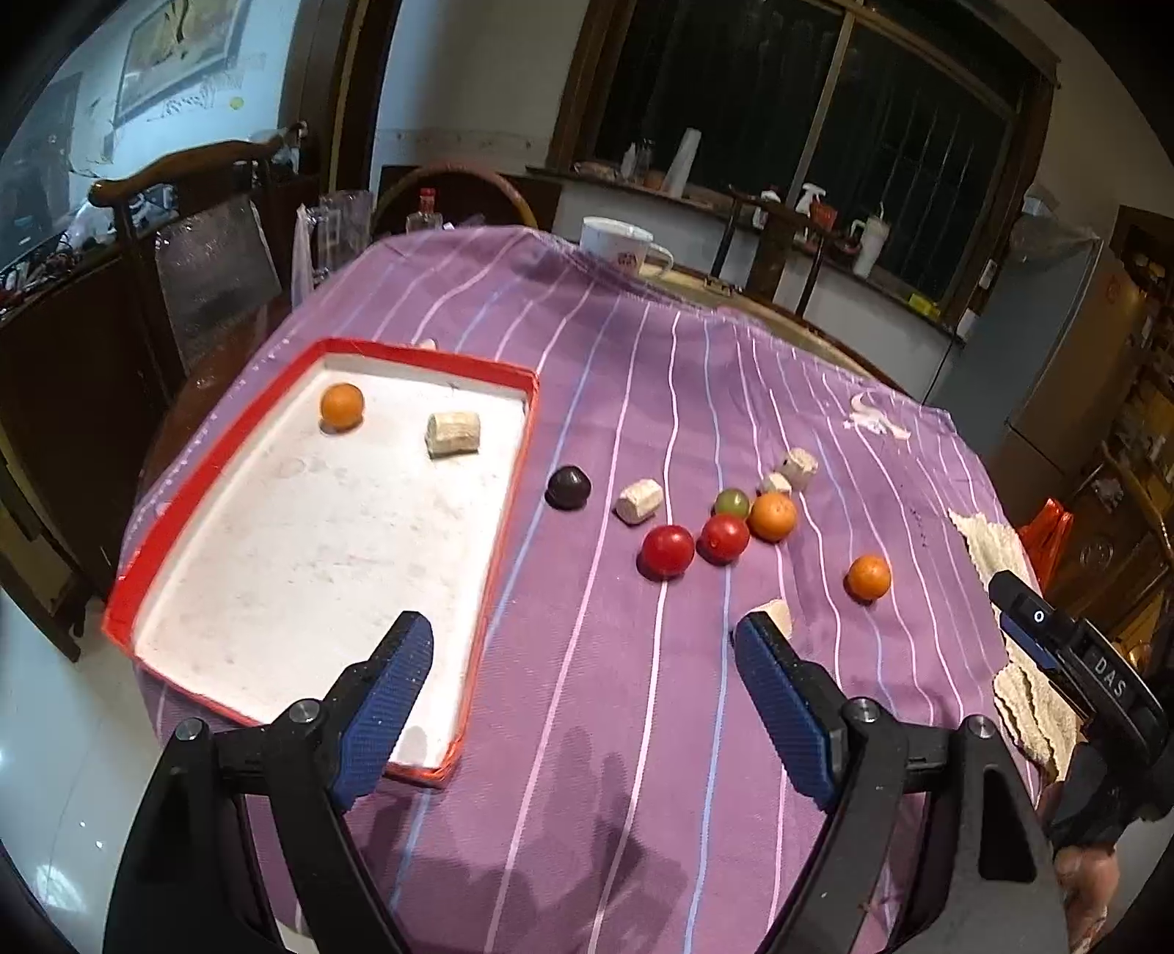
Operator: To list the green fruit at pixel (x=732, y=501) after the pale chunk when naming things across the image from one edge to the other, which edge, right or left, do you begin at?
Robot: left
Operator: If a flash went off at the camera, which object would its light reach last, the green fruit at pixel (x=732, y=501) or the white mug?
Robot: the white mug
Operator: Shove the pale chunk away from the green fruit at pixel (x=732, y=501): does it go left or right in this picture?
Robot: left
